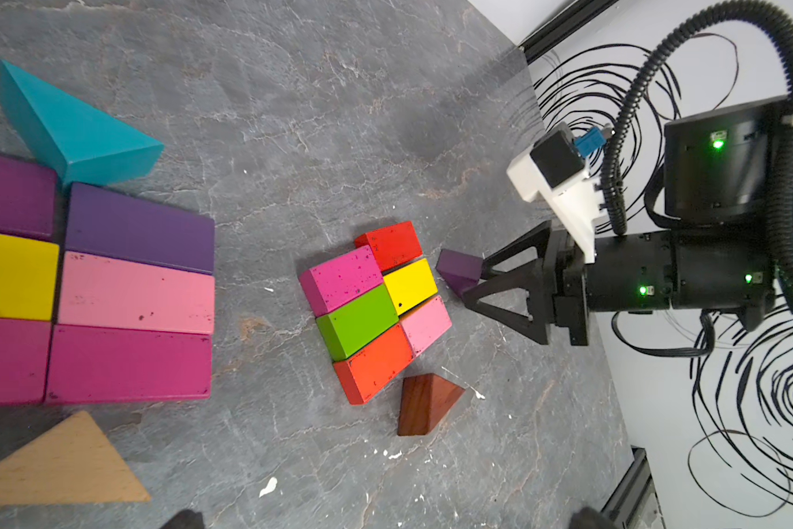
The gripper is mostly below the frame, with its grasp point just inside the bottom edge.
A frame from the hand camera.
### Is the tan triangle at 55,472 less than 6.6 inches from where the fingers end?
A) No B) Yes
B

